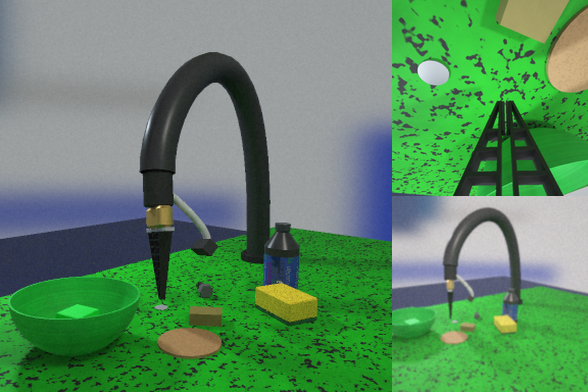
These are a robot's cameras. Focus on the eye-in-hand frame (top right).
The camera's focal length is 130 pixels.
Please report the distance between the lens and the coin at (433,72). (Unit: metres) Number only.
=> 0.114
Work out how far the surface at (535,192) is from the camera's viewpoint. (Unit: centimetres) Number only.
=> 23.9
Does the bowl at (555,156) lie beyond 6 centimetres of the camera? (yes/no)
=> yes
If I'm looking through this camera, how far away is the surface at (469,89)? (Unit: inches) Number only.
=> 5.2
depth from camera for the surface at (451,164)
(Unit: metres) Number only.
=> 0.235
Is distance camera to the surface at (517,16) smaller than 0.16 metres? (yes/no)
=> yes
